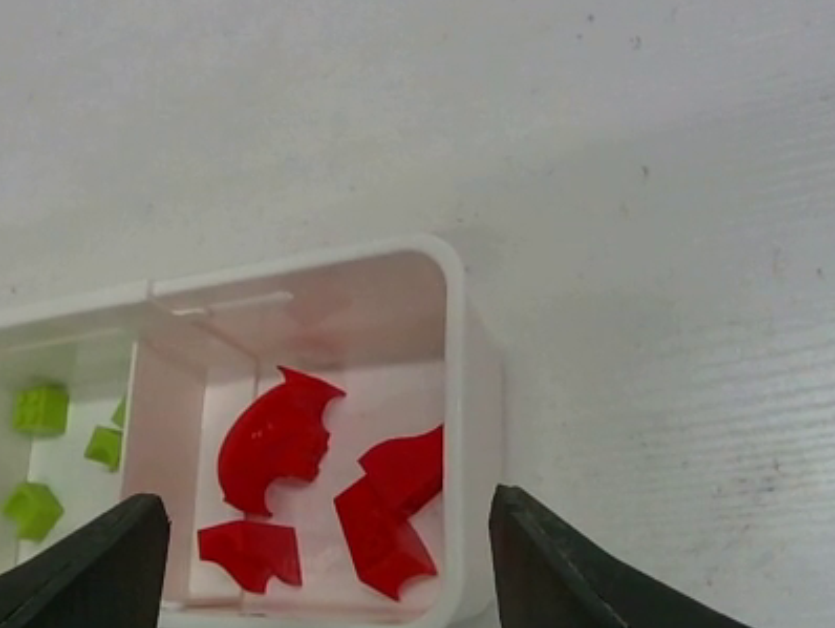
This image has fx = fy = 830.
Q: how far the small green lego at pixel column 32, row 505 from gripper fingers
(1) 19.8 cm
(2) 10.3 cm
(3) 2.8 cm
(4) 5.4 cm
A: 1
